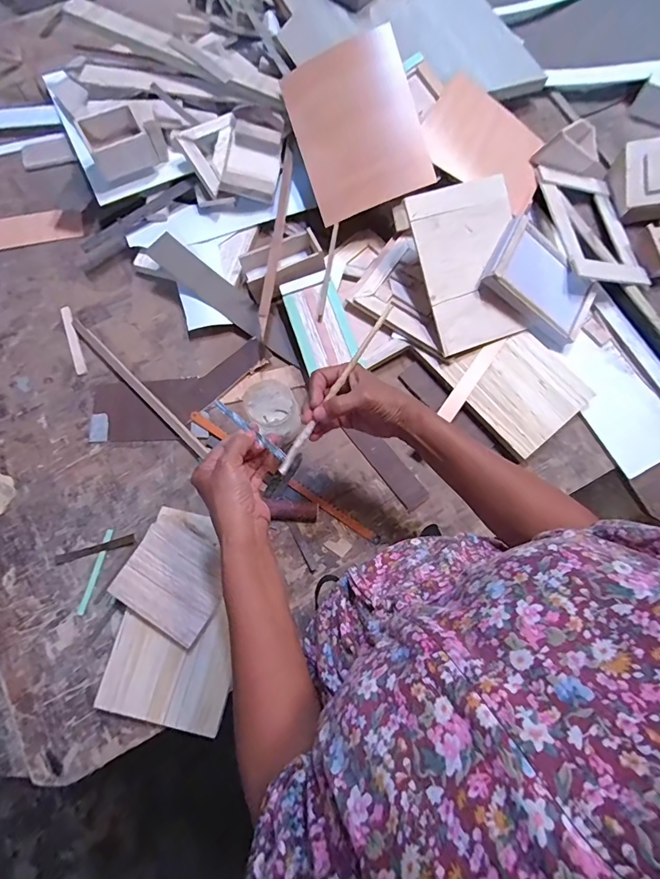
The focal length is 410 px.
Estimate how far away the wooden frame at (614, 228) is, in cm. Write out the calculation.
Edges: (538, 166), (649, 284)
Physical span ≈ 24.4 cm
Apparent span = sqrt((649 - 538)^2 + (284 - 166)^2) = 162 px
Depth = focal length * physical span / apparent span = 410 * 24.4 / 162 = 61.8 cm
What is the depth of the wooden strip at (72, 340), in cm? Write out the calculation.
Edges: (64, 306), (82, 375)
Physical span ≈ 10.5 cm
Apparent span = sqrt((82 - 64)^2 + (375 - 306)^2) = 71 px
Depth = focal length * physical span / apparent span = 410 * 10.5 / 71 = 60.6 cm
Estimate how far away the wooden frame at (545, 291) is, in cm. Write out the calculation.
Edges: (498, 245), (583, 324)
Physical span ≈ 16.5 cm
Apparent span = sqrt((583 - 498)^2 + (324 - 245)^2) = 116 px
Depth = focal length * physical span / apparent span = 410 * 16.5 / 116 = 58.3 cm
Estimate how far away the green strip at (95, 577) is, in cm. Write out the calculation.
Edges: (112, 529), (80, 615)
Physical span ≈ 11.9 cm
Apparent span = sqrt((112 - 80)^2 + (615 - 529)^2) = 92 px
Depth = focal length * physical span / apparent span = 410 * 11.9 / 92 = 53.0 cm
